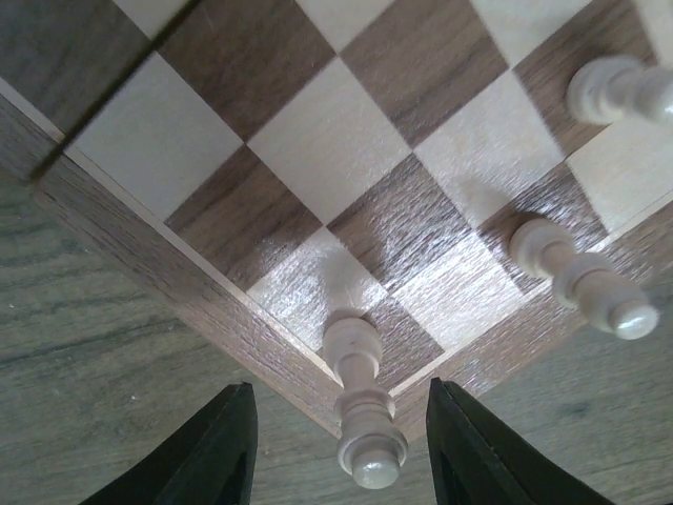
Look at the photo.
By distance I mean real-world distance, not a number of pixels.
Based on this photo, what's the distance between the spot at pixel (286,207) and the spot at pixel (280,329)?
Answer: I'd say 3.9 cm.
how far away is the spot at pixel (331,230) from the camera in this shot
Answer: Close to 11.4 cm.
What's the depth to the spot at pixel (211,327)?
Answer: It's 12.4 cm away.
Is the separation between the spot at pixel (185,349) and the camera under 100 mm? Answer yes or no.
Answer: No.
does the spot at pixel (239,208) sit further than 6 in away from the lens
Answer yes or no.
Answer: No.
